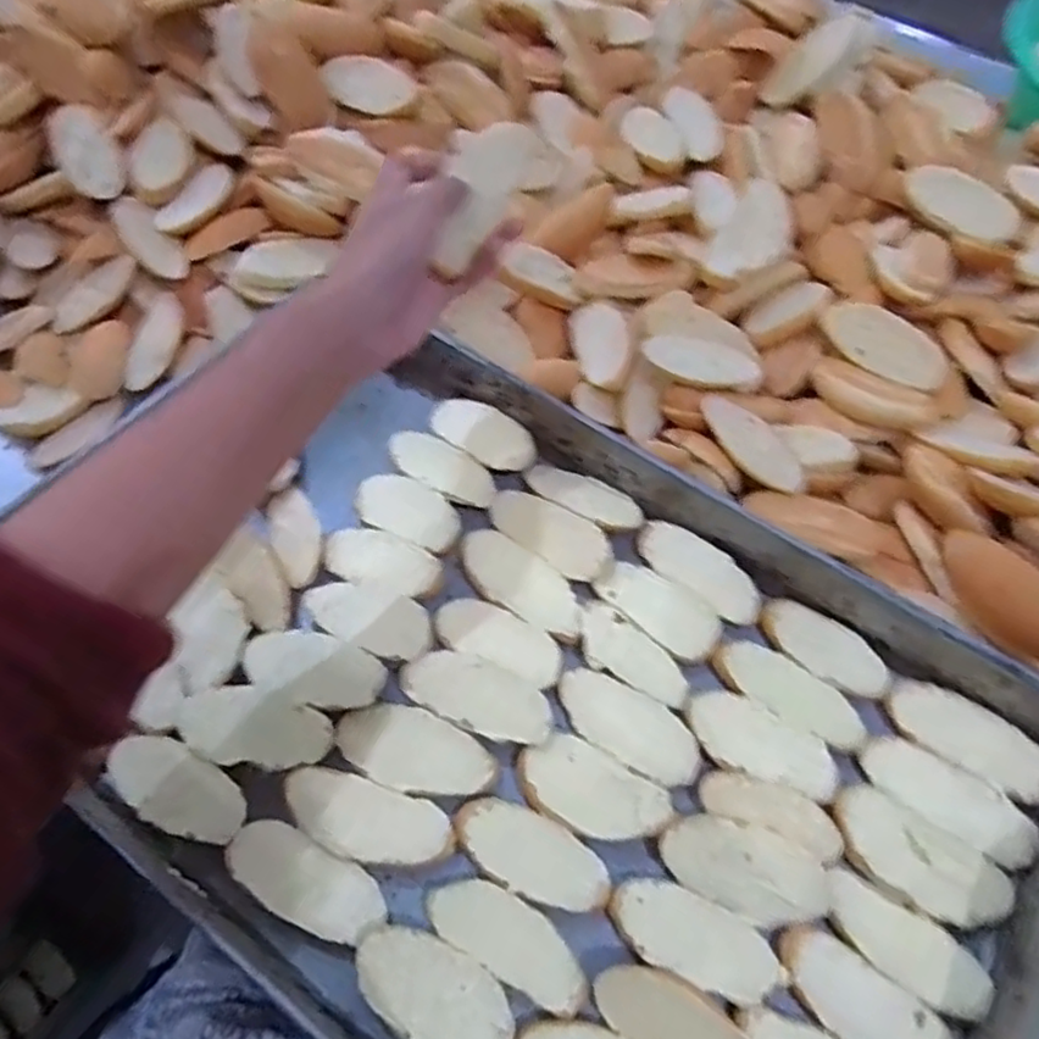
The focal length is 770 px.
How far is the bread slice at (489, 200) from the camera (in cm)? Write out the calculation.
Edges: (517, 122), (441, 276)
Physical span ≈ 9.8 cm
Span in pixels = √((517 - 441)² + (276 - 122)²) = 172 px
Depth = focal length · physical span / span in pixels = 770 · 9.8 / 172 = 43.9 cm
